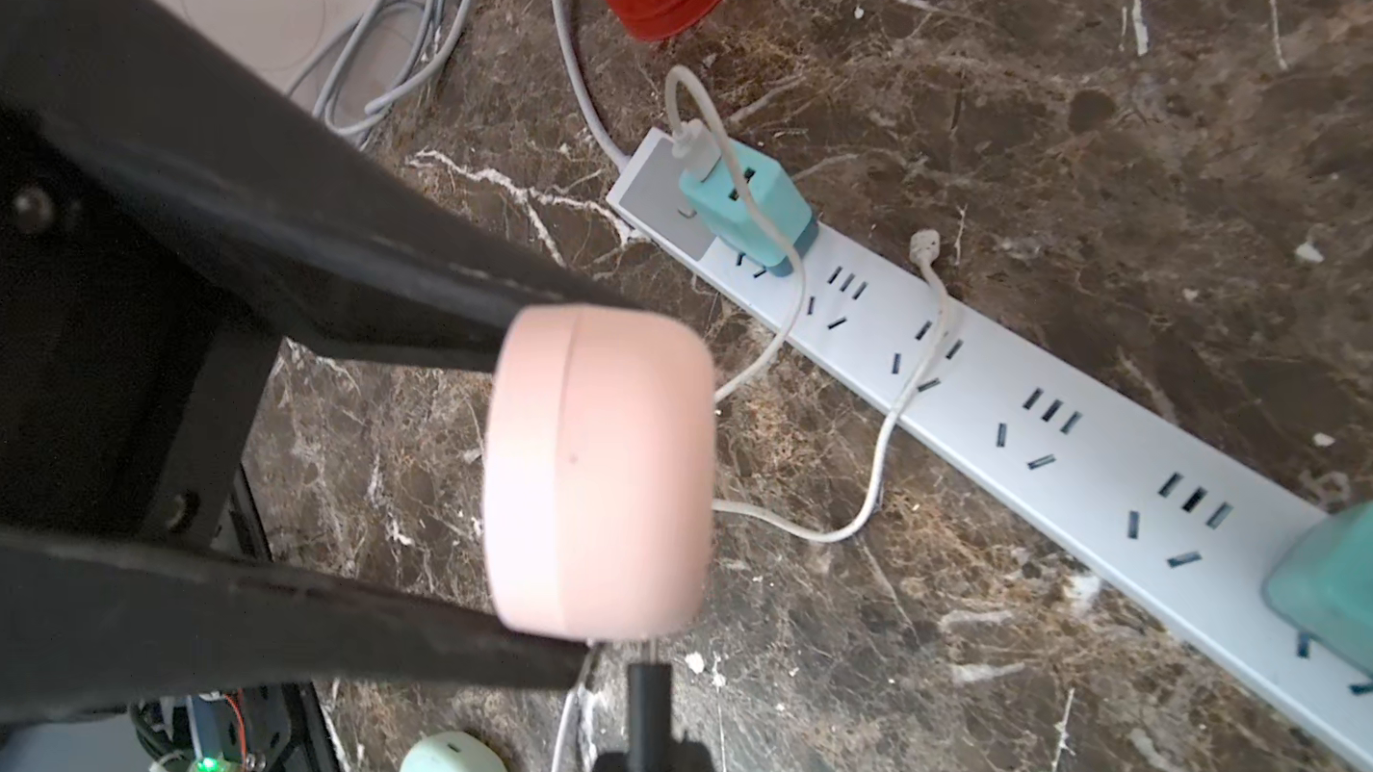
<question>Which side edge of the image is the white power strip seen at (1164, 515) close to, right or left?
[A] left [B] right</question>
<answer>[B]</answer>
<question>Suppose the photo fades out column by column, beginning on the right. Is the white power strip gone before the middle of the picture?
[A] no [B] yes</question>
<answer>[B]</answer>
